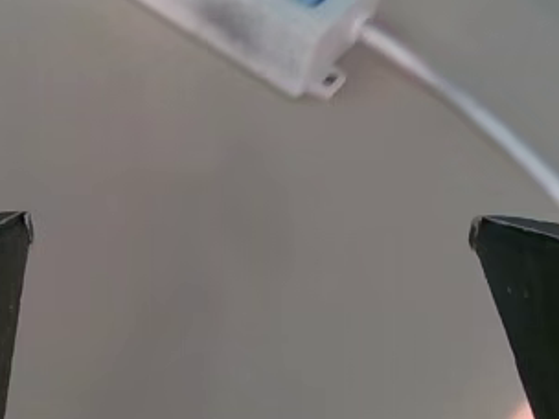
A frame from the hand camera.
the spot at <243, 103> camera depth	27cm
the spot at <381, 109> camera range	29cm
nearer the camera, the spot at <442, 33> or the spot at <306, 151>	The spot at <306, 151>
